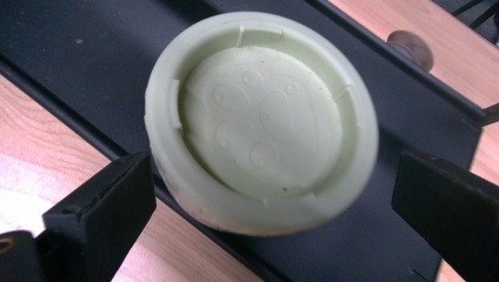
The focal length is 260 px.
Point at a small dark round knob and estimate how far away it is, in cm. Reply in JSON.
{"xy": [410, 48], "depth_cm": 24.2}
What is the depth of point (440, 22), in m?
0.267
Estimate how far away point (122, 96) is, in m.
0.151
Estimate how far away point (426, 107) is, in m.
0.202
